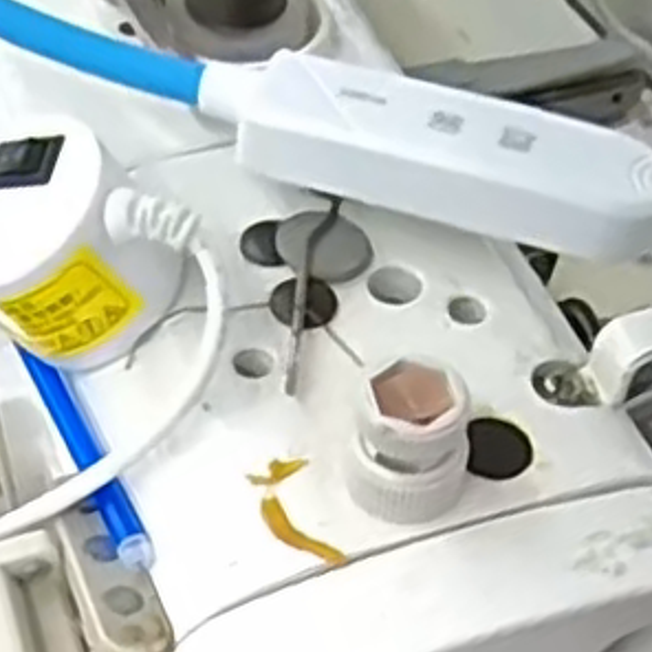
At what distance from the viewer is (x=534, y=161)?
0.745 ft

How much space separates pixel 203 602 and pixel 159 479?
26 millimetres

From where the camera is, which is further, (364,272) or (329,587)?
(364,272)

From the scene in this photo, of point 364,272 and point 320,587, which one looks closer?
point 320,587

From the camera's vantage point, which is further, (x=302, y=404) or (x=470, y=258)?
(x=470, y=258)

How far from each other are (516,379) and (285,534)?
52 millimetres

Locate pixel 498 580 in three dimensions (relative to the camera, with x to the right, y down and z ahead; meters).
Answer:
(0.026, 0.039, 0.193)

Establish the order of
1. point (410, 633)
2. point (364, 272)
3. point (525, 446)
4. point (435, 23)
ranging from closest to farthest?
1. point (410, 633)
2. point (525, 446)
3. point (364, 272)
4. point (435, 23)

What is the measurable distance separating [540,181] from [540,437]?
4.5 centimetres

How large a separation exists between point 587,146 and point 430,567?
0.084 meters

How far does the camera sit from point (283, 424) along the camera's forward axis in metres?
0.211

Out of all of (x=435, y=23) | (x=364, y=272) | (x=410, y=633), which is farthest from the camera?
(x=435, y=23)

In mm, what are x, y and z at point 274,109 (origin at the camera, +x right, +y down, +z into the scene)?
(-10, -39, 233)

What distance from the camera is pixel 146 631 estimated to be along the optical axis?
0.635 feet

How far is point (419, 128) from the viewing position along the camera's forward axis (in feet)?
0.755

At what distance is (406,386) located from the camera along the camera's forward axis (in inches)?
7.61

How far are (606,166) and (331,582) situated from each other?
9.0cm

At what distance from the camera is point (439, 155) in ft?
0.745

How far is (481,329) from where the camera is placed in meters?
0.228

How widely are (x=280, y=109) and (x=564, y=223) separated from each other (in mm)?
55

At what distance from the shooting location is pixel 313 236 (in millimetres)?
237

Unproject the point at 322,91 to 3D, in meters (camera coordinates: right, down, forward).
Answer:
(-0.001, -0.043, 0.235)

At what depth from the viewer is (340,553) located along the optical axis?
0.194 m
